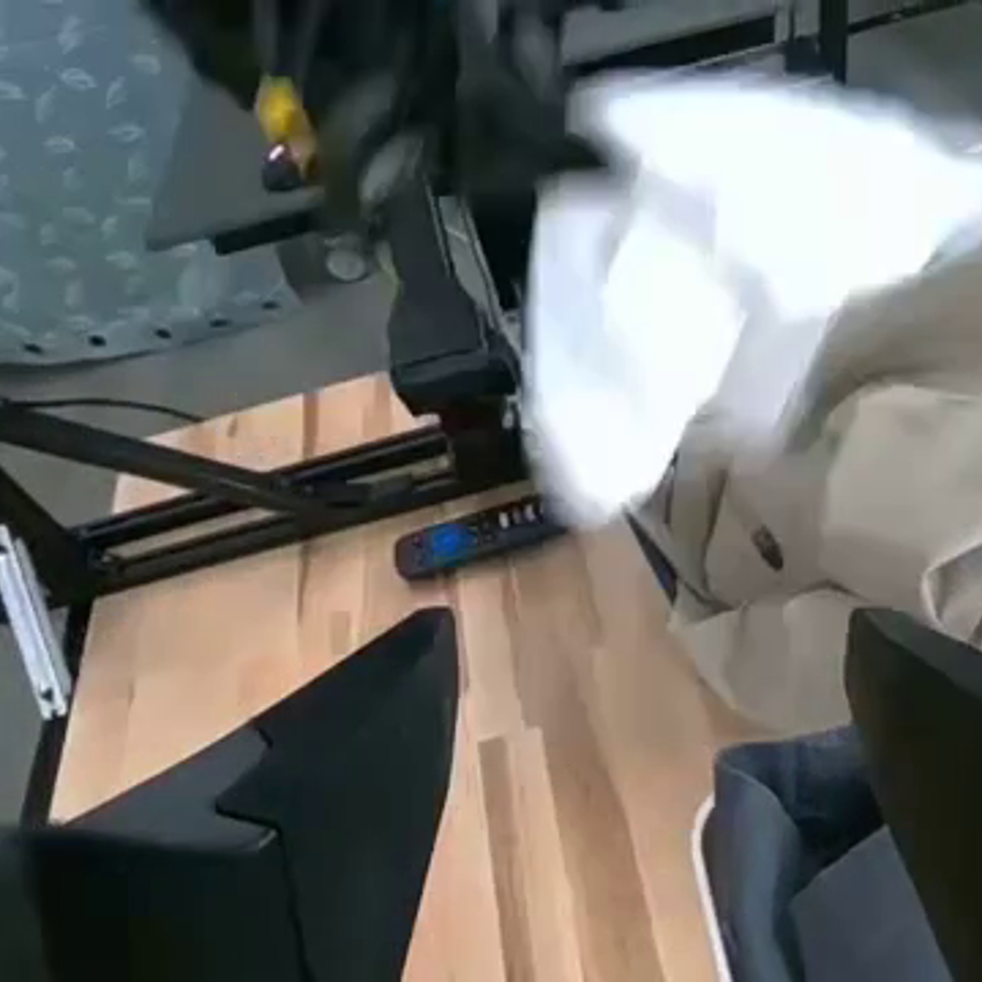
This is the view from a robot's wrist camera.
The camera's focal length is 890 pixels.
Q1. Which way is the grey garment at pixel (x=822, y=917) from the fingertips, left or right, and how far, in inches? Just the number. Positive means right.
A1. +2.6

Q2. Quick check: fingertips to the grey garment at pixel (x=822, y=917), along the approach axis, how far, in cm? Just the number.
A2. 11.8

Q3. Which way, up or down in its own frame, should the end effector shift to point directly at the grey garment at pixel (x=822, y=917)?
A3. down

